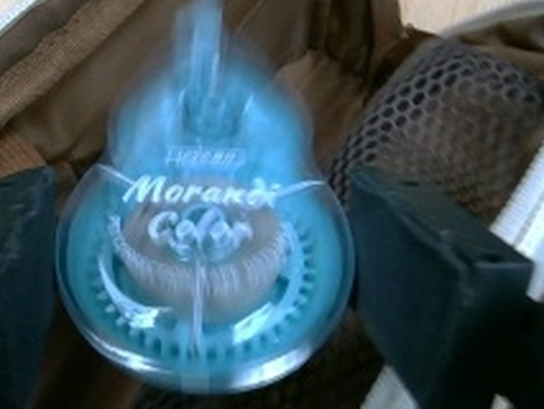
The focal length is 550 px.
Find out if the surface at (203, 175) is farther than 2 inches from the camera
Yep
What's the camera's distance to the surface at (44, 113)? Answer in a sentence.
In this image, the depth of the surface at (44, 113) is roughly 4.5 inches.
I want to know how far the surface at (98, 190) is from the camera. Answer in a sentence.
From the lens, the surface at (98, 190) is about 3.6 inches away.
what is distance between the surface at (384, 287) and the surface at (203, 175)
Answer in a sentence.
Going straight from the surface at (384, 287) to the surface at (203, 175) covers 1.4 inches.
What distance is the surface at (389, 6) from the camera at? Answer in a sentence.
The surface at (389, 6) has a depth from the camera of 7.3 inches.
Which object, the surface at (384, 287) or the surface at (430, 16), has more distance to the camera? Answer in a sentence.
Out of the surface at (384, 287) and the surface at (430, 16), the one further from the camera is the surface at (430, 16).
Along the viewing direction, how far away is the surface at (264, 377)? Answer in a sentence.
The camera is separated from the surface at (264, 377) by 3.6 inches.
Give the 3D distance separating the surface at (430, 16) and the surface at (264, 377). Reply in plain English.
Straight-line distance, the surface at (430, 16) to the surface at (264, 377): 8.3 inches.
